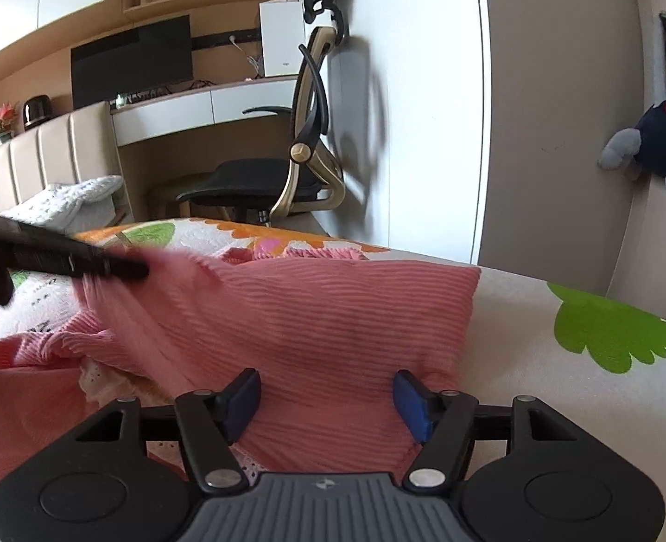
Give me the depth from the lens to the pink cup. I can't spot any pink cup.
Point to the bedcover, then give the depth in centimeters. (553, 352), 18.2 cm
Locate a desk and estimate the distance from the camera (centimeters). (200, 106), 131.3 cm
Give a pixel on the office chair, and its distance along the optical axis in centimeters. (302, 167), 93.5 cm
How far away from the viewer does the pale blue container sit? I don't see any pale blue container in this image.
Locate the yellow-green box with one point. I don't see any yellow-green box in this image.
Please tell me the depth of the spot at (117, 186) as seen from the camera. 116.6 cm
